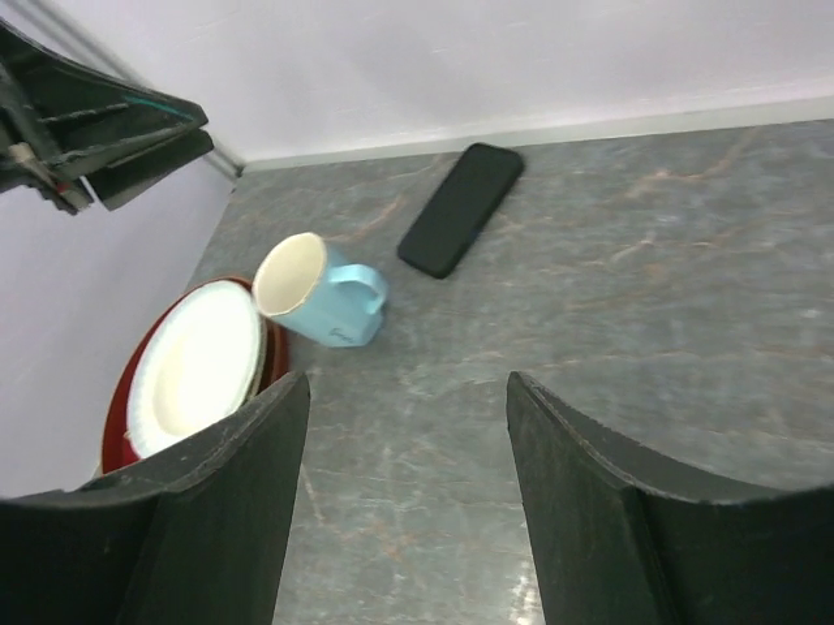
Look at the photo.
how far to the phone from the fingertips Close to 38.1 centimetres.
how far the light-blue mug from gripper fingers Around 33.6 centimetres, I'd say.
